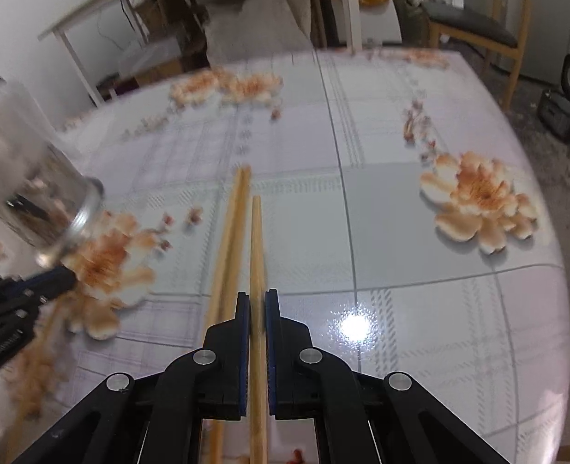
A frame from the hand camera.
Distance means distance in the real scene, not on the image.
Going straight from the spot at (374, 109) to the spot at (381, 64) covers 0.115 m.
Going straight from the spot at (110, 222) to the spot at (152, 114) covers 0.173 m.
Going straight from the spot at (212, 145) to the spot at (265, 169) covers 0.070 m.
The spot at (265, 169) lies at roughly 0.229 m from the camera.
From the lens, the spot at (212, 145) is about 0.260 m away.
